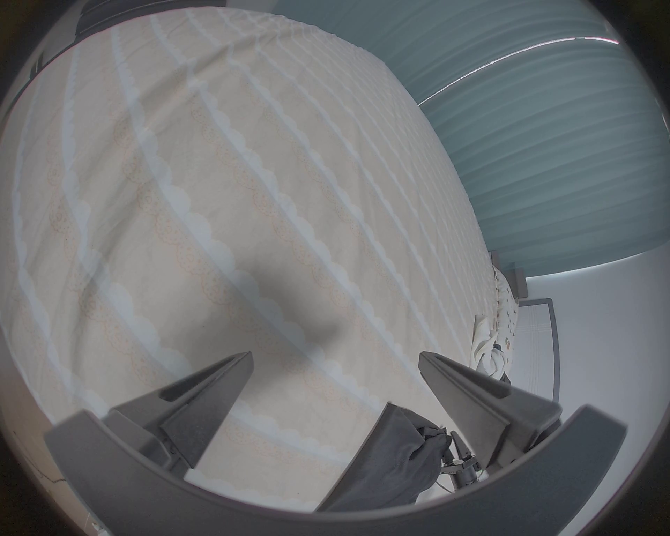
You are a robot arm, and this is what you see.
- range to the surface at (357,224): 217 mm
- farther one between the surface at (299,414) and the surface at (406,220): the surface at (406,220)
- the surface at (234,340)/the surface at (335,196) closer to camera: the surface at (234,340)
